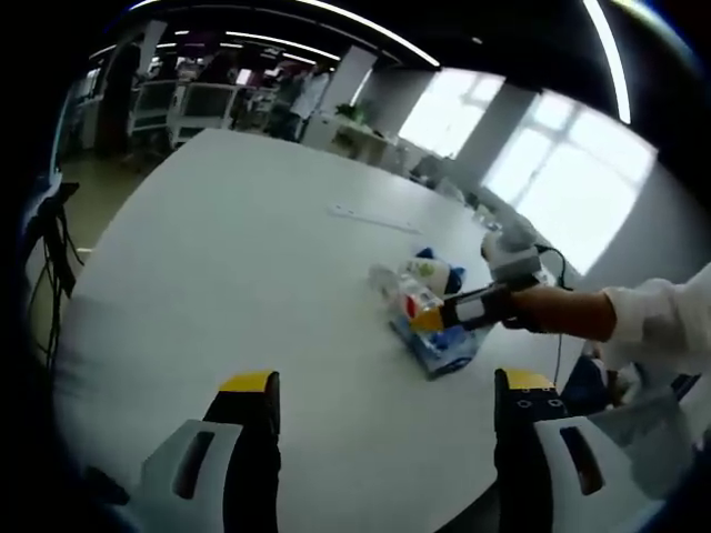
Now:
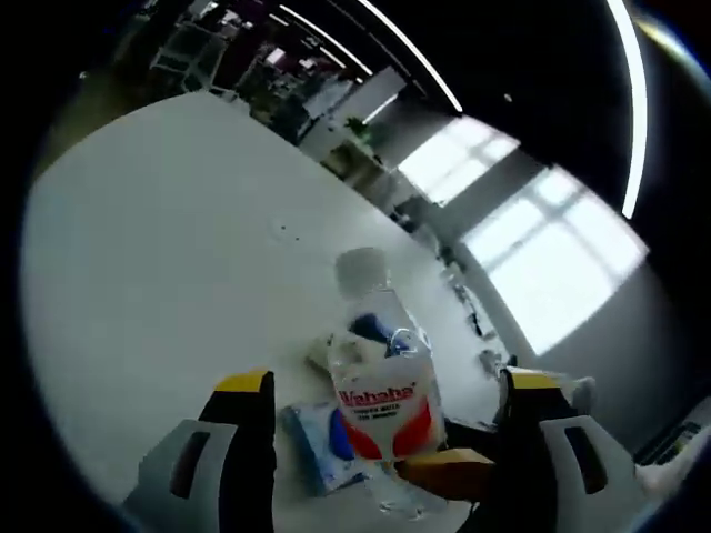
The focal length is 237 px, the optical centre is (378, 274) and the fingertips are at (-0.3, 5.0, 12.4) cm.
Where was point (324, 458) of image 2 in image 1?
[433, 350]
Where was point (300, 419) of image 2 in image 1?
[402, 327]
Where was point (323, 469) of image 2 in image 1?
[437, 353]
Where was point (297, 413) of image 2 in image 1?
[396, 325]
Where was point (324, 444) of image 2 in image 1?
[429, 341]
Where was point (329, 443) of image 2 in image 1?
[432, 342]
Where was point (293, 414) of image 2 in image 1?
[394, 326]
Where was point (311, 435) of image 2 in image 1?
[421, 335]
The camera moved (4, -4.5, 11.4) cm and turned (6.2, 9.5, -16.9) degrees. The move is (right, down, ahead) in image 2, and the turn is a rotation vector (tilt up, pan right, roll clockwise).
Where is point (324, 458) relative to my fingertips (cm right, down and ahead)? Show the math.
In image 1: (433, 350)
Lens distortion: too large to triangulate
Estimated depth ~ 19.1 cm
Right of the camera ~ -5.7 cm
Down from the camera ~ 19.6 cm
From the fingertips = (right, down, depth) - fingertips = (-5.7, 19.6, 19.1) - (-0.3, 5.0, 12.4) = (-5.4, 14.6, 6.7) cm
Between the fingers? no
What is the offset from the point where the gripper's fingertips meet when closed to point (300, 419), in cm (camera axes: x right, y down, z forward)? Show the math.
In image 1: (402, 327)
Lens distortion: too large to triangulate
Estimated depth ~ 20.5 cm
Right of the camera ~ -8.2 cm
Down from the camera ~ 15.2 cm
From the fingertips = (right, down, depth) - fingertips = (-8.2, 15.2, 20.5) - (-0.3, 5.0, 12.4) = (-7.9, 10.2, 8.1) cm
Between the fingers? no
